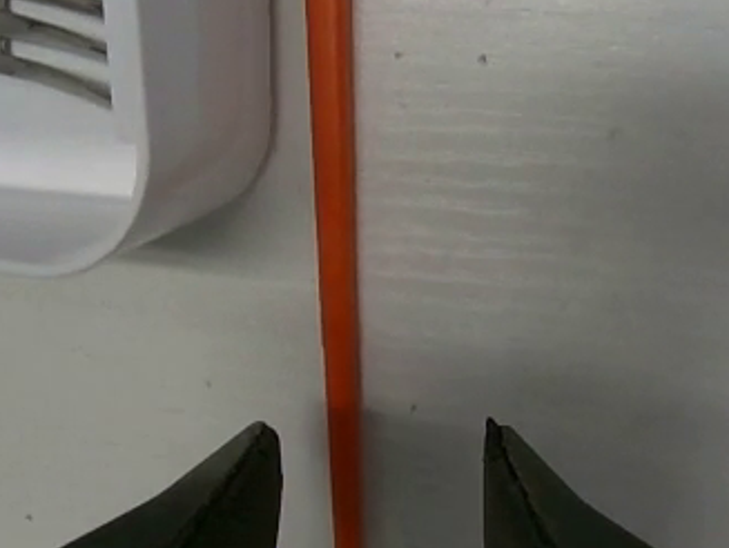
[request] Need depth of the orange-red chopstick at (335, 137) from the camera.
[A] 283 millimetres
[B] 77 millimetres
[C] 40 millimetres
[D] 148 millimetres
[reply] D
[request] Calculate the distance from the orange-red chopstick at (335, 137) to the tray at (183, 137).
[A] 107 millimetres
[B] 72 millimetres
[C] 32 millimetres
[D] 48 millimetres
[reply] C
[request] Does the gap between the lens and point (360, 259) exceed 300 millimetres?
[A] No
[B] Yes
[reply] A
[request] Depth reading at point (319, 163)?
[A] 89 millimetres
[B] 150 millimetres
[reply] B
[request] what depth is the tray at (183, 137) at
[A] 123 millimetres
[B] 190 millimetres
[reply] A
